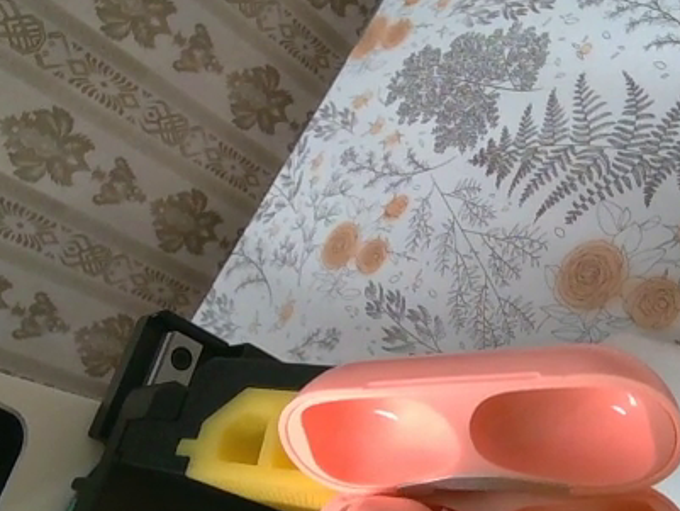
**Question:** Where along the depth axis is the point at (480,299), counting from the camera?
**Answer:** 38.2 cm or so.

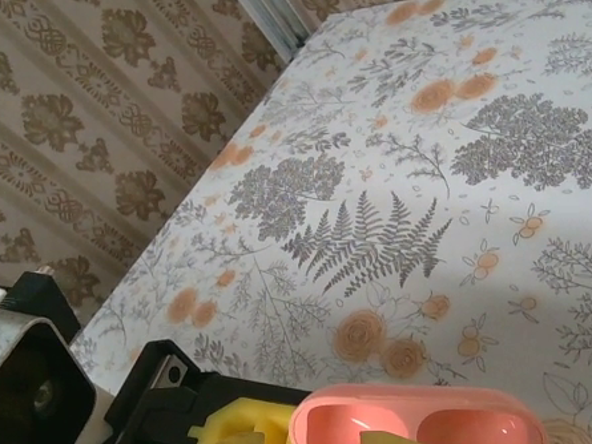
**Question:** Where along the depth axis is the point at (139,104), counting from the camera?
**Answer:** 68.4 cm or so.

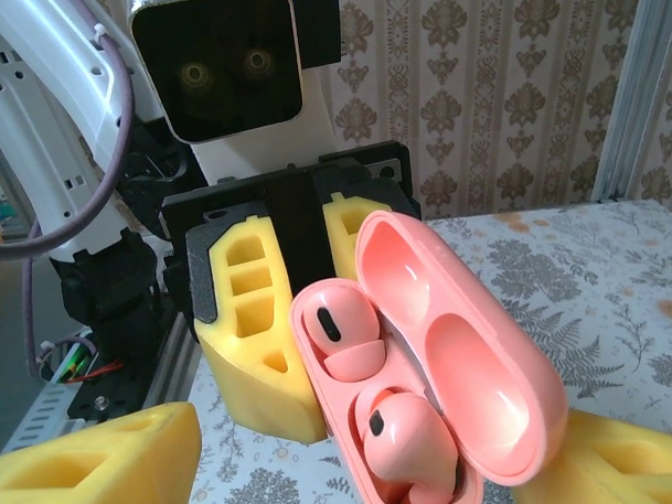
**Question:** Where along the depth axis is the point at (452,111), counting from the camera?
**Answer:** 71.5 cm or so.

